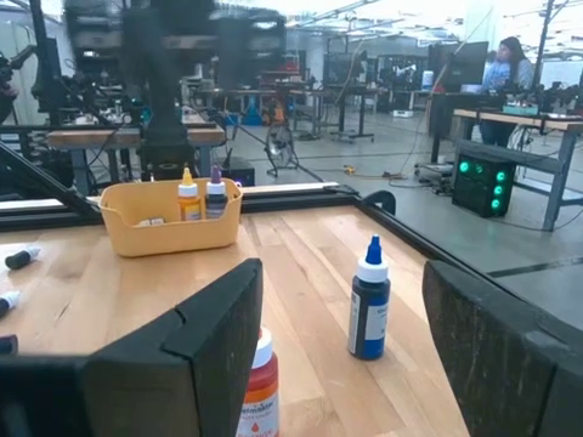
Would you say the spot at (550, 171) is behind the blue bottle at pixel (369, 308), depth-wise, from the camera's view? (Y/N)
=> Y.
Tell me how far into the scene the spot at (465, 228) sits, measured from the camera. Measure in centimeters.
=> In this image, the depth of the spot at (465, 228) is roughly 311.7 centimeters.
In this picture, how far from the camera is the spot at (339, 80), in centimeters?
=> Seen from the camera, the spot at (339, 80) lies at a depth of 474.6 centimeters.
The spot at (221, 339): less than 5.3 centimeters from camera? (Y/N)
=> N.
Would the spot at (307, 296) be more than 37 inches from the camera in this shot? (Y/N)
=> N.
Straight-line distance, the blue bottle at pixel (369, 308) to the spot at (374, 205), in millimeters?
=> Taking depth into account, the blue bottle at pixel (369, 308) and the spot at (374, 205) are 445 millimeters apart.
